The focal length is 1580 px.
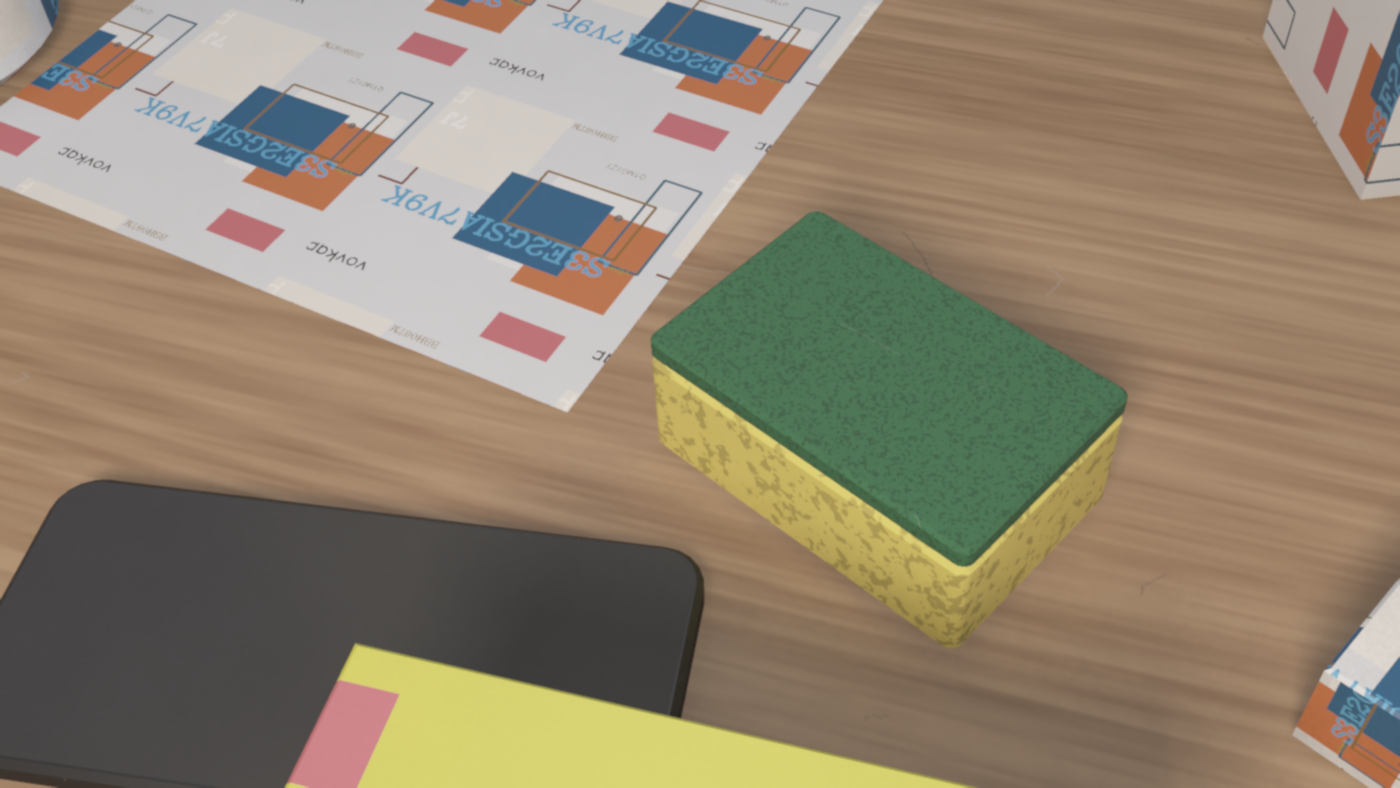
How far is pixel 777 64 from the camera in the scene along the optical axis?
463mm

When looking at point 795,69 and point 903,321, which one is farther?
point 795,69

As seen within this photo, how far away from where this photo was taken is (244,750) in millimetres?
312

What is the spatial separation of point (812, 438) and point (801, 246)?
57mm

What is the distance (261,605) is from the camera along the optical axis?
33.4 centimetres

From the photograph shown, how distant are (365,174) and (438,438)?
0.10 m

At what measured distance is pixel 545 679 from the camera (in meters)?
0.32

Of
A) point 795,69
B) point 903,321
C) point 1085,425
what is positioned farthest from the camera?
point 795,69

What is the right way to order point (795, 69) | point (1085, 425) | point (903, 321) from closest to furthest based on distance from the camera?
1. point (1085, 425)
2. point (903, 321)
3. point (795, 69)

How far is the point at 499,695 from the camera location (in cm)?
24.3

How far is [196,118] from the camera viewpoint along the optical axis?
45.6 centimetres

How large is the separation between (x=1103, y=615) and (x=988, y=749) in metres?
0.04

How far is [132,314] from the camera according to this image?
404 millimetres

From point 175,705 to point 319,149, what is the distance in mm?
182

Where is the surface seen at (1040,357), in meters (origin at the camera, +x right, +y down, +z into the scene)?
(0.072, -0.008, 0.335)

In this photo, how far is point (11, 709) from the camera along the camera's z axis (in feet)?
1.05

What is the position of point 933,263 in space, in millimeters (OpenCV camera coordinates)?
(60, -33, 407)

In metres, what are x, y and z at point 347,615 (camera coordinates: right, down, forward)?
(-0.074, 0.046, 0.332)

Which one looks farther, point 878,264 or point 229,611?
point 878,264

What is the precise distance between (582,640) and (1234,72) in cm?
26.1

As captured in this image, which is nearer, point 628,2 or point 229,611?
point 229,611

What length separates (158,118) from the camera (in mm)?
456

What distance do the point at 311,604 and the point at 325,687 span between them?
0.069 ft
